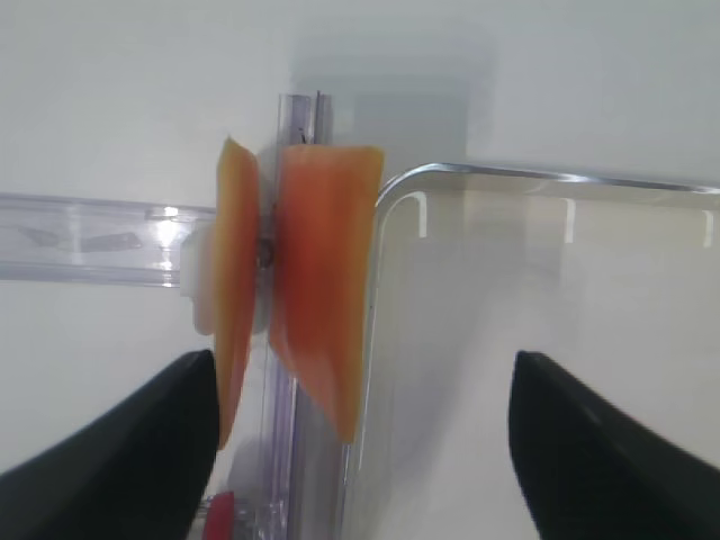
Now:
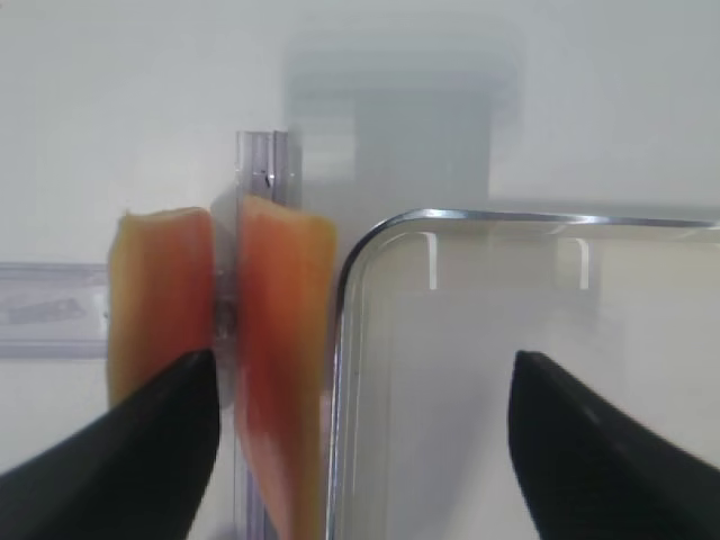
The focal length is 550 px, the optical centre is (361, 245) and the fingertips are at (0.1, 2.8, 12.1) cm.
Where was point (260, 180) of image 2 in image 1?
[297, 136]
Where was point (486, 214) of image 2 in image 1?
[487, 169]
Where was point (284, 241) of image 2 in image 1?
[337, 171]
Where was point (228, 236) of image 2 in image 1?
[269, 184]
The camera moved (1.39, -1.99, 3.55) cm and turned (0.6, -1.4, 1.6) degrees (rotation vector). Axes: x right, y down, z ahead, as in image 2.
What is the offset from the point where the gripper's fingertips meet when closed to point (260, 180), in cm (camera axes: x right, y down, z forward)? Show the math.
Same point in image 1: (297, 136)
Lens distortion: small
Without the rotation = (297, 136) rotated by (-0.6, 1.4, -1.6) degrees = (308, 144)
Parallax in x = 308 - 260 = 48 px
Pixels from centre = 308 - 361 = -53 px
Depth = (focal length * move right - pixels from centre * move ahead) / parallax = (550 * 1.39 - (-53) * 3.55) / 48 = (764.5 - (-188.15)) / 48 = 952.65 / 48 = 19.8 cm
Right of the camera = (x - centre x) * depth / focal length = (260 - 361) * 19.8 / 550 = -3.6 cm
Down from the camera = (y - centre y) * depth / focal length = (180 - 245) * 19.8 / 550 = -2.3 cm
Offset = (right, down, depth) - fingertips = (-3.6, -2.3, 19.8) - (0.1, 2.8, 12.1) = (-3.7, -5.1, 7.7) cm
If I closed now, would that point be between the fingertips? no
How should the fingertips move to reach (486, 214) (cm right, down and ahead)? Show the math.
Same point in image 1: (487, 169)
Lens distortion: small
Without the rotation = (487, 169) rotated by (-0.6, 1.4, -1.6) degrees = (499, 171)
Parallax in y = 171 - 214 = -43 px
Pixels from centre = 171 - 245 = -74 px
Depth = (focal length * move down - pixels from centre * move ahead) / parallax = (550 * (-1.99) - (-74) * 3.55) / (-43) = (-1094.5 - (-262.7)) / (-43) = -831.8 / (-43) = 19.3 cm
Right of the camera = (x - centre x) * depth / focal length = (486 - 361) * 19.3 / 550 = 4.4 cm
Down from the camera = (y - centre y) * depth / focal length = (214 - 245) * 19.3 / 550 = -1.1 cm
Offset = (right, down, depth) - fingertips = (4.4, -1.1, 19.3) - (0.1, 2.8, 12.1) = (4.3, -3.9, 7.2) cm
If I closed now, would that point be between the fingertips? no
